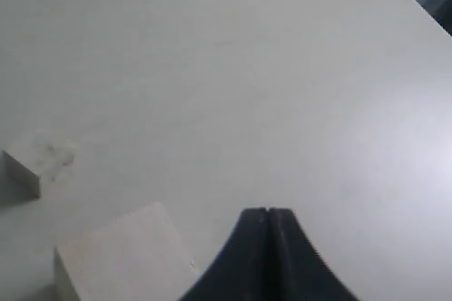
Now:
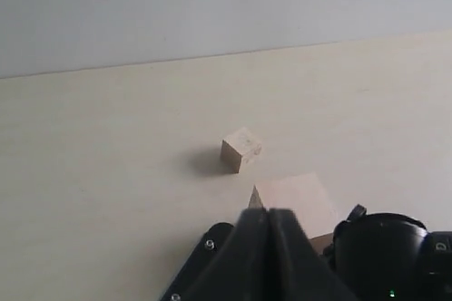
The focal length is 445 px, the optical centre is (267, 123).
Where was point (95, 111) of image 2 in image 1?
out of view
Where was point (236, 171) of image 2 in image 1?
[36, 196]
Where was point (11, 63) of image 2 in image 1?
out of view
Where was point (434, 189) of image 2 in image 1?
[317, 174]
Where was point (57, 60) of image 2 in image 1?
out of view
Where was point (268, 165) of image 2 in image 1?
[91, 176]
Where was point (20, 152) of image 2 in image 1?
out of view
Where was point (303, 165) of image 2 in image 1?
[147, 167]
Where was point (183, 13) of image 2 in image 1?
out of view
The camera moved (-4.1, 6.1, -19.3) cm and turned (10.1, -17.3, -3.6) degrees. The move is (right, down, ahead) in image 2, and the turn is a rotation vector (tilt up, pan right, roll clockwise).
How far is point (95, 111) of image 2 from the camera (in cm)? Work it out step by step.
In image 1: out of view, so can't triangulate
Depth by eye: about 64.7 cm
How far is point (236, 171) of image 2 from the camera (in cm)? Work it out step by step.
In image 1: (36, 196)
Lens distortion: small
Corrected for the turn = (36, 196) rotated by (-10.1, 17.3, 3.6) degrees = (176, 258)
Disparity in y = 258 - 171 = 87 px
Pixels from centre = 258 - 123 = 135 px
Depth = (focal length * move down - pixels from centre * move ahead) / disparity = (445 * 6.1 - 135 * (-19.3)) / 87 = (2714.5 - (-2605.5)) / 87 = 5320 / 87 = 61.1 cm
